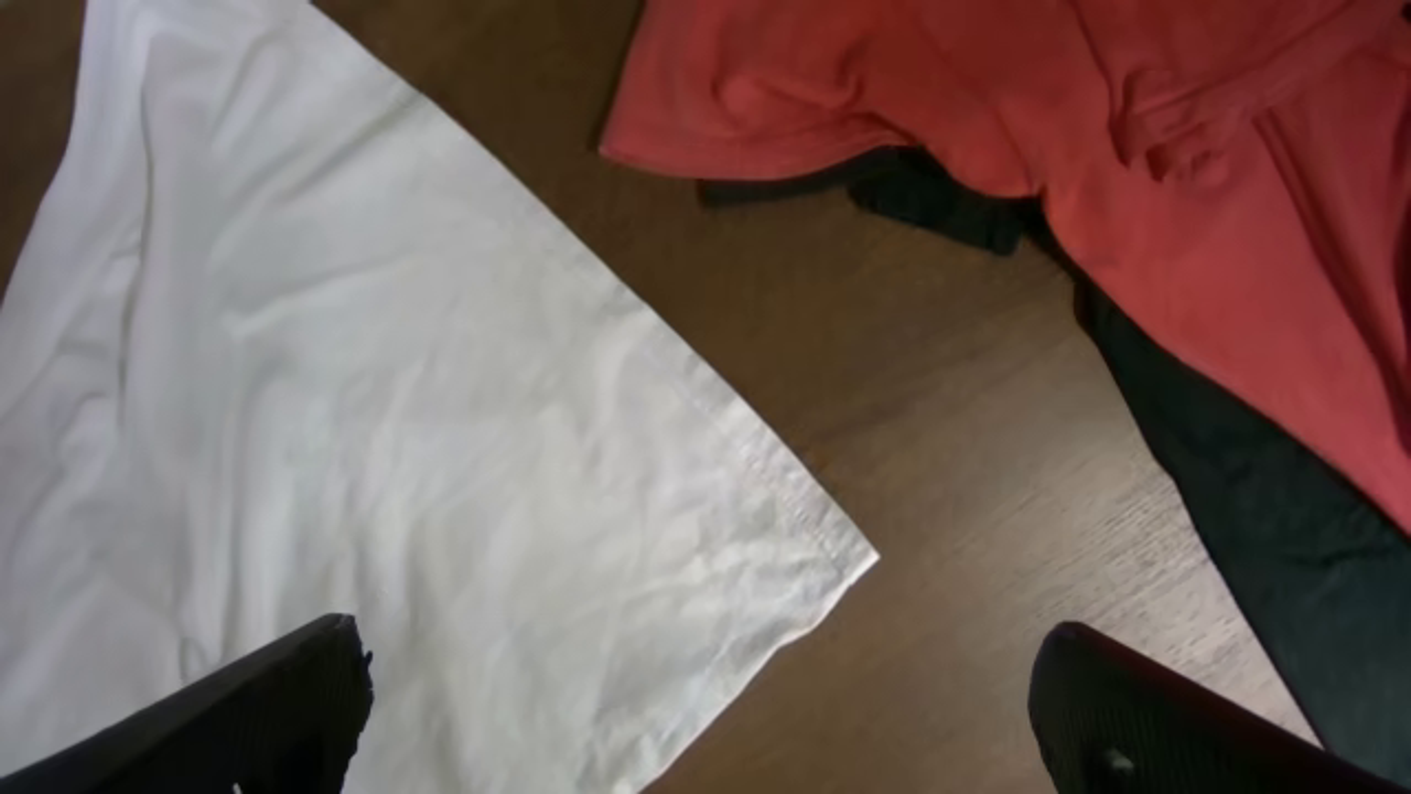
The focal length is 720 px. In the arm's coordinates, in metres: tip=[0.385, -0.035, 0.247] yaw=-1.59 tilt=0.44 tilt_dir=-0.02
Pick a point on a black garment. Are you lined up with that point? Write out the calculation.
Black garment: pixel (1257, 530)
Spot straight below the gripper: (702, 472)
Offset right in the picture ≈ 0.271 m
Offset up in the picture ≈ -0.027 m
Picture right, in the arm's axes = (cos(yaw), sin(yaw)) = (cos(-1.59), sin(-1.59)) = (-0.019, -1.000)
Picture up, in the arm's axes = (-sin(yaw), cos(yaw)) = (1.000, -0.019)
Move = offset right * picture right + offset up * picture up = 0.271 * (-0.019, -1.000) + (-0.027) * (1.000, -0.019) = (-0.032, -0.270) m
Target = tip + move = (0.385, -0.035) + (-0.032, -0.270) = (0.353, -0.305) m
Length of the move = sqrt((-0.032)^2 + (-0.270)^2) = 0.272 m
Lined up (within 0.02 m)? 0.272 >= 0.02, so no
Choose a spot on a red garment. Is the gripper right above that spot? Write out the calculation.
Red garment: pixel (1147, 155)
Spot straight below the gripper: (702, 472)
Offset right in the picture ≈ 0.207 m
Offset up in the picture ≈ 0.151 m
Picture right, in the arm's axes = (cos(yaw), sin(yaw)) = (cos(-1.59), sin(-1.59)) = (-0.019, -1.000)
Picture up, in the arm's axes = (-sin(yaw), cos(yaw)) = (1.000, -0.019)
Move = offset right * picture right + offset up * picture up = 0.207 * (-0.019, -1.000) + 0.151 * (1.000, -0.019) = (0.147, -0.210) m
Target = tip + move = (0.385, -0.035) + (0.147, -0.210) = (0.532, -0.245) m
Length of the move = sqrt(0.147^2 + (-0.210)^2) = 0.256 m
Lined up (within 0.02 m)? 0.256 >= 0.02, so no
